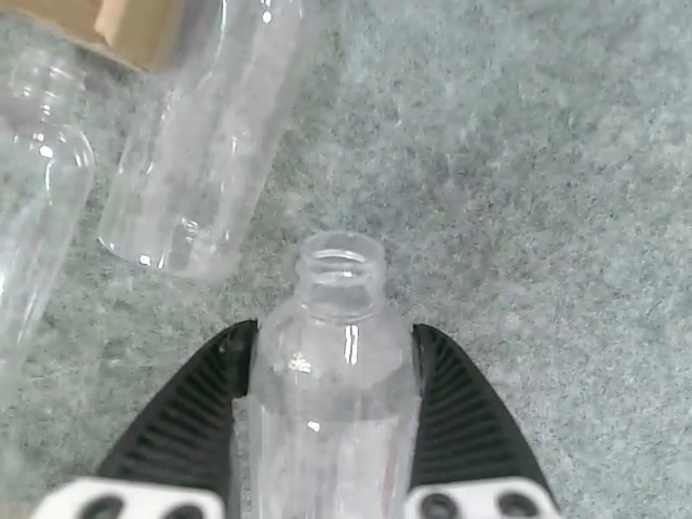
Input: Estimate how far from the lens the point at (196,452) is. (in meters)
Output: approximately 0.089 m
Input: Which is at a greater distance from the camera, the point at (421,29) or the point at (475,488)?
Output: the point at (421,29)
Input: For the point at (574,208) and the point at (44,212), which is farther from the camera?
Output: the point at (574,208)
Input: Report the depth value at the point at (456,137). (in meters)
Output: approximately 0.187 m
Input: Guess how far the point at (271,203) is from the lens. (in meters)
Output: approximately 0.182 m
